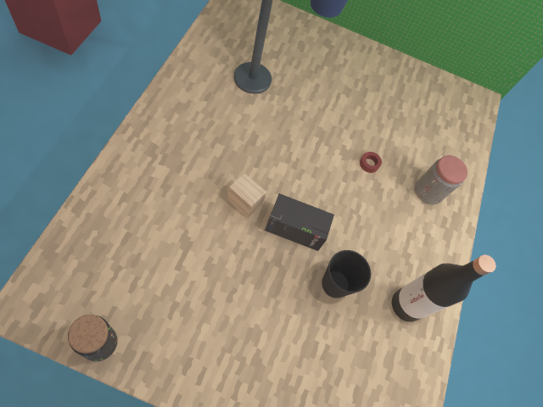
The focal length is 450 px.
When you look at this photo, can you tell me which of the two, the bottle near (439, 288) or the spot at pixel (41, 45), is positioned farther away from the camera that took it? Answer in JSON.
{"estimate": "spot at pixel (41, 45)"}
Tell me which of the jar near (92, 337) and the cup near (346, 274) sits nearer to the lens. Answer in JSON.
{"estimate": "jar"}
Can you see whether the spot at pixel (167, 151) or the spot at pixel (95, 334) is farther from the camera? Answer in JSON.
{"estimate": "spot at pixel (167, 151)"}
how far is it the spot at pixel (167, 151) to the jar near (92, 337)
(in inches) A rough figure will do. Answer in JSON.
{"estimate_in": 19}
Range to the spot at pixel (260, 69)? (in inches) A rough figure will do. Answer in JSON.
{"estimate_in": 48}
